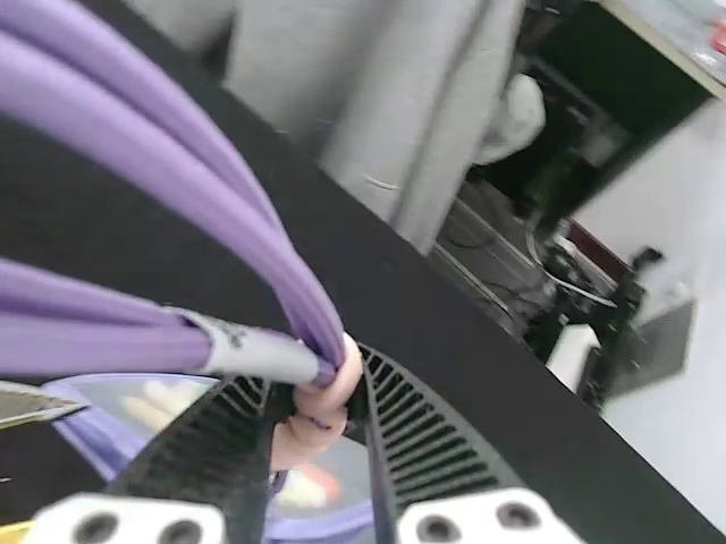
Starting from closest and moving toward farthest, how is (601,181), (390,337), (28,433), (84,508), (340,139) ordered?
(84,508), (28,433), (390,337), (340,139), (601,181)

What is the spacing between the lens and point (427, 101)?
566mm

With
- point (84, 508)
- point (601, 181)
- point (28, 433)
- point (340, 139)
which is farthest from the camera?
point (601, 181)

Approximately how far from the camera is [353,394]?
115 mm

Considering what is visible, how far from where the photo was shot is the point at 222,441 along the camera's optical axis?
3.63 inches

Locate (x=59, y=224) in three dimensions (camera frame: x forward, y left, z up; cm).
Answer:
(38.4, 22.1, 3.0)

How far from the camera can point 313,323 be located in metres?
0.10

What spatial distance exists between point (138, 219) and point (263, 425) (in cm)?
35.1

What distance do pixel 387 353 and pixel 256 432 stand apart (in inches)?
13.16

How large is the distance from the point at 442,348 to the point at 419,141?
0.862 ft

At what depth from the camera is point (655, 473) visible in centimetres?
45.4

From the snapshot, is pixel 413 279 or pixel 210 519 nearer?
pixel 210 519

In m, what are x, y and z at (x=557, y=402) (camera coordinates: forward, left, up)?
(0.457, -0.177, -0.122)

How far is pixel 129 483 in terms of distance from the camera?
8.1 centimetres

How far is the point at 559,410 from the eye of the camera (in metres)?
0.45

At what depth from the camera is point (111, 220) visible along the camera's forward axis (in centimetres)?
40.0

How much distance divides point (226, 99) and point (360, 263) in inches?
8.12

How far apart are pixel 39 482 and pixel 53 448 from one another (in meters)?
0.02

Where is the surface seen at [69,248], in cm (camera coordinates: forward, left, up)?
(37.8, 21.0, 1.2)

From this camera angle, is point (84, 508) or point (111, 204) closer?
point (84, 508)

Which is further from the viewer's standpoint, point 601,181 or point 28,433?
point 601,181

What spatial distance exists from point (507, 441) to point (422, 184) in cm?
33.1

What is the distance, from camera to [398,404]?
0.10 metres
